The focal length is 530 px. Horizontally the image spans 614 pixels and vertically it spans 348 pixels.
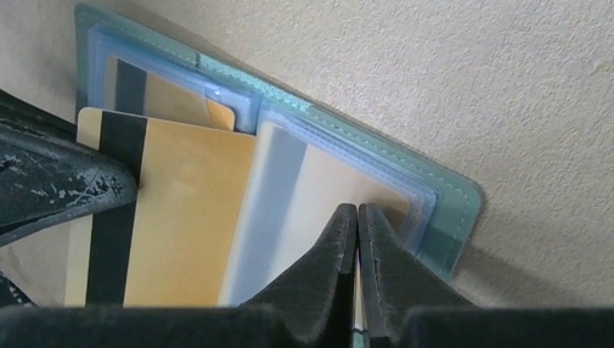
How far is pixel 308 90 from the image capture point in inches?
6.32

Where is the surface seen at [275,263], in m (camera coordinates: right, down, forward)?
(-0.010, 0.030, 0.182)

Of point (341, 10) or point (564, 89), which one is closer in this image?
point (564, 89)

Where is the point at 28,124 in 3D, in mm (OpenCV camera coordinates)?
(-80, -14, 161)

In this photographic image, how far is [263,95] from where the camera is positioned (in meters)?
0.17

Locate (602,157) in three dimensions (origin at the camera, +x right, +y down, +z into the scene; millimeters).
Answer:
(69, -4, 116)

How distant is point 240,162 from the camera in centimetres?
17.5

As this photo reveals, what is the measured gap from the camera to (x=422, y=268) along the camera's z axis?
0.10 metres

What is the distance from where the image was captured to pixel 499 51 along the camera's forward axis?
123 millimetres

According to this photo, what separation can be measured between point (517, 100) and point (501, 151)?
1.4cm

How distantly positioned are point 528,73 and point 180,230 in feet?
0.40

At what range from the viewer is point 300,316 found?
0.07 metres

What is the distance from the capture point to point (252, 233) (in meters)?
0.18

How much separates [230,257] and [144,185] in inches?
1.51

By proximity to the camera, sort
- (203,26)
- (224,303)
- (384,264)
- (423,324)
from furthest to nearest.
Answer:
(224,303), (203,26), (384,264), (423,324)

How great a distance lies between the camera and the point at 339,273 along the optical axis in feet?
0.31

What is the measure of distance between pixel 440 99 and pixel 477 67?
0.01m

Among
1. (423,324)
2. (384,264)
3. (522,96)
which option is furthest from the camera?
(522,96)

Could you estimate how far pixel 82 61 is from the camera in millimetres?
218

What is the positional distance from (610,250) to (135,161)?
139mm

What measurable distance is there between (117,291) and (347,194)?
3.50 inches

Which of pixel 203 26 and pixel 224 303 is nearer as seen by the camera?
pixel 203 26

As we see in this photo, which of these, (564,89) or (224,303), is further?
(224,303)
